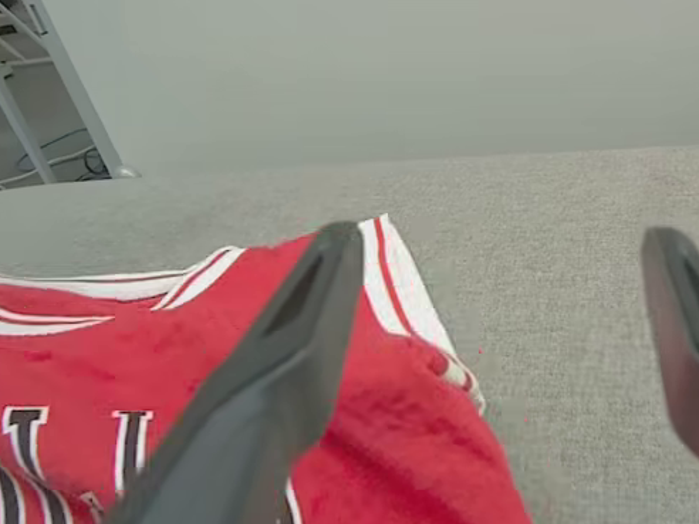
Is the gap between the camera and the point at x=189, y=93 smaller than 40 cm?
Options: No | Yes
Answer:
No
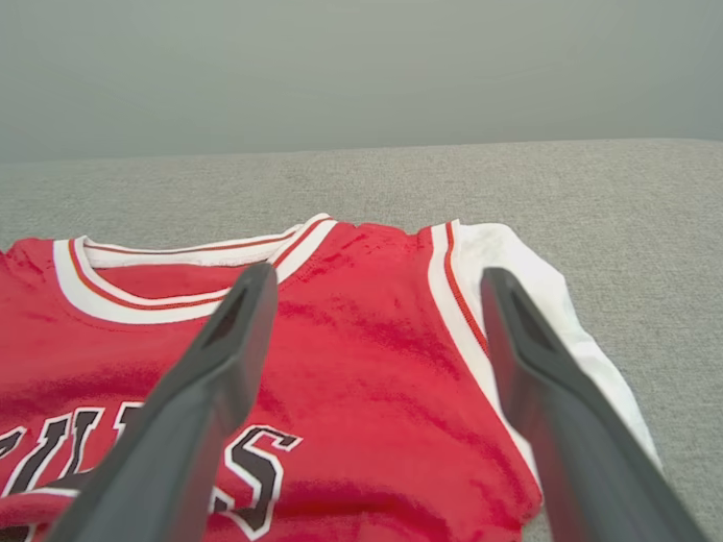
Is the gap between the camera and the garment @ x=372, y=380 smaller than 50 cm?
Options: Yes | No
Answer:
Yes
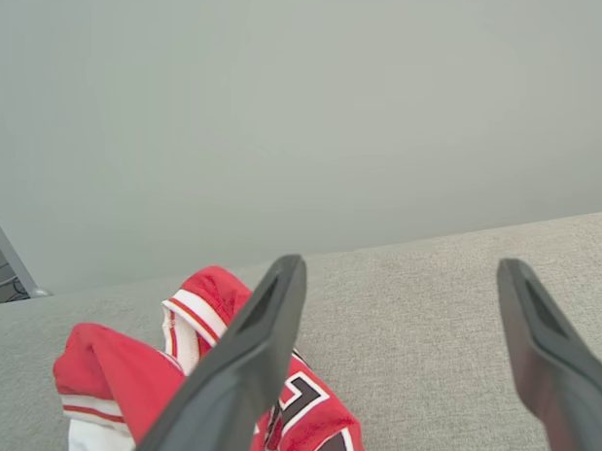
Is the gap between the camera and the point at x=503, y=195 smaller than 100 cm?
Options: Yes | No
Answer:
Yes
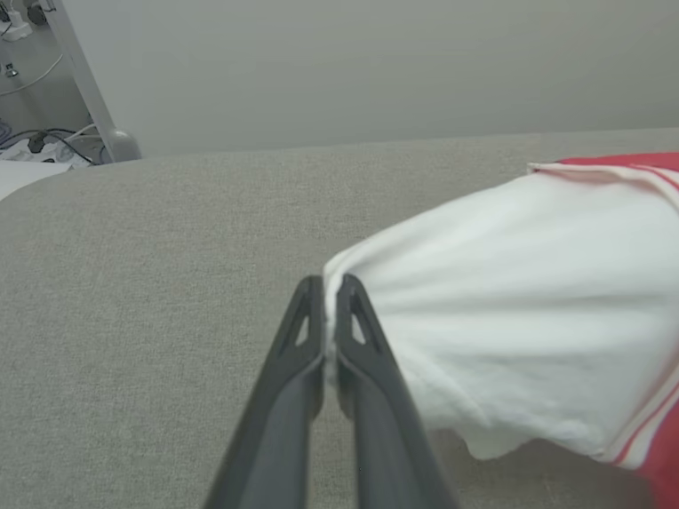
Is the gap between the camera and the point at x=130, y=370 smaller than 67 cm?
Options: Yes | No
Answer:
Yes
